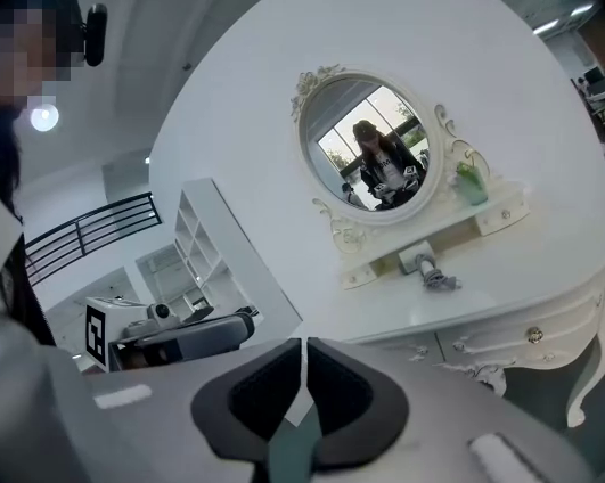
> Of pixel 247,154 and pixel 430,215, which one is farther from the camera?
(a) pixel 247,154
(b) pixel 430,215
a
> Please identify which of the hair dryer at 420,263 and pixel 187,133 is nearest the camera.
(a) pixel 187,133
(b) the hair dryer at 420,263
b
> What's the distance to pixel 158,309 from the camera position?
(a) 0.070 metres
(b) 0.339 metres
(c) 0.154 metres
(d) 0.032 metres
c
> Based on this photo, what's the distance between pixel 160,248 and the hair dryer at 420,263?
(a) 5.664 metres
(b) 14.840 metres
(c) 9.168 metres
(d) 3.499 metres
d
